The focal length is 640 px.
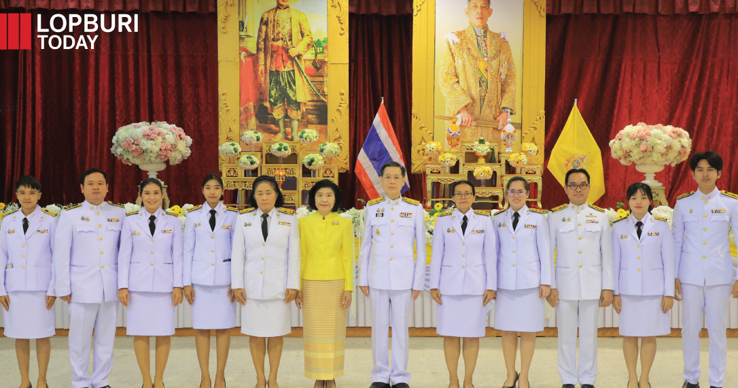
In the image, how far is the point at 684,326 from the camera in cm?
400

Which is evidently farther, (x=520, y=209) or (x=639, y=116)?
(x=639, y=116)

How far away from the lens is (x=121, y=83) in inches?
356

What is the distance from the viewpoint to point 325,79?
26.7 ft

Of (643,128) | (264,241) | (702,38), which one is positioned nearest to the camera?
(264,241)

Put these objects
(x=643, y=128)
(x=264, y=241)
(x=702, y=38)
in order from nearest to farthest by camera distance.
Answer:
(x=264, y=241) → (x=643, y=128) → (x=702, y=38)

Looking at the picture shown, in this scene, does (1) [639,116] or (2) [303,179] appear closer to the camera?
(2) [303,179]

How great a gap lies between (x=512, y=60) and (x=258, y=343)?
5.63 m

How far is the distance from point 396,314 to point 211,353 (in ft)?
6.30

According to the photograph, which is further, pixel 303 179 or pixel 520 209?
pixel 303 179

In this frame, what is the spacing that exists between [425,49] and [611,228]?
461 centimetres

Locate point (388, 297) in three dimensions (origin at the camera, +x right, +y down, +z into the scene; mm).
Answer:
(119, 635, 3902)

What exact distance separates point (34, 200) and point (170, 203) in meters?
5.54

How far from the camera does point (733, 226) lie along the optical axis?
12.9 ft

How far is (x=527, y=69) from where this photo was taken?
8142mm

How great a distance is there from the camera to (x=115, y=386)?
13.5ft

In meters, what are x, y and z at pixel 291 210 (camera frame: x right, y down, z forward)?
(-0.47, 0.10, 3.84)

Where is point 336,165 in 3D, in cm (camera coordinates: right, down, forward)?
(-40, -36, 795)

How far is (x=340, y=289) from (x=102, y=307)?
145 centimetres

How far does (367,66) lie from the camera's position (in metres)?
9.24

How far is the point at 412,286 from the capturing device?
389cm

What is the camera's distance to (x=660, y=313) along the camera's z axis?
3.88 meters

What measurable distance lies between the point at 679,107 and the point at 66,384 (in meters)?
8.50
